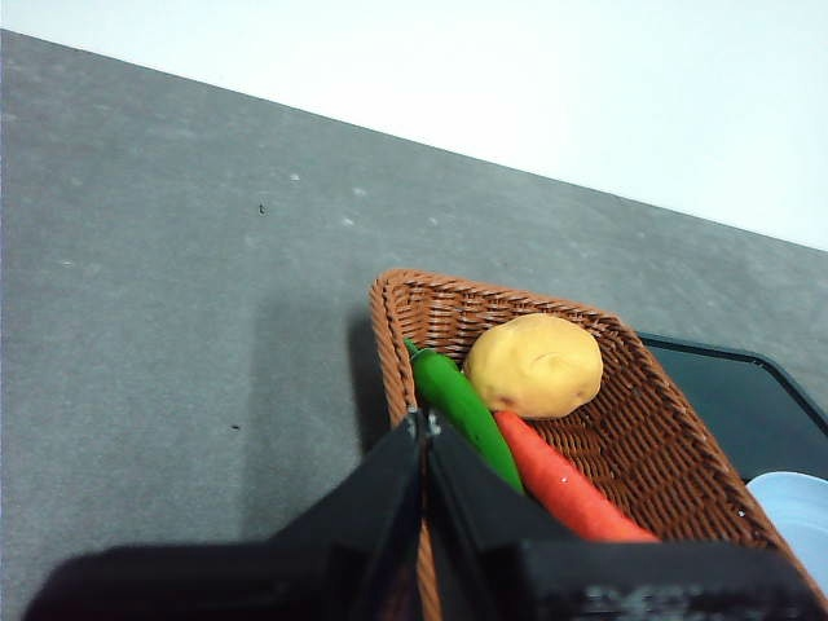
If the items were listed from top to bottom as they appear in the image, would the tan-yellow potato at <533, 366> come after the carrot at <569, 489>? no
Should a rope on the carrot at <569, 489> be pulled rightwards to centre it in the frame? no
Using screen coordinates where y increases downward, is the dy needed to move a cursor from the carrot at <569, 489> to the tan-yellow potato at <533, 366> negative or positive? negative
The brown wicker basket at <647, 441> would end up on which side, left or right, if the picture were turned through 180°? left
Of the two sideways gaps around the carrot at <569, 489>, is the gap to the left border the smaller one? no
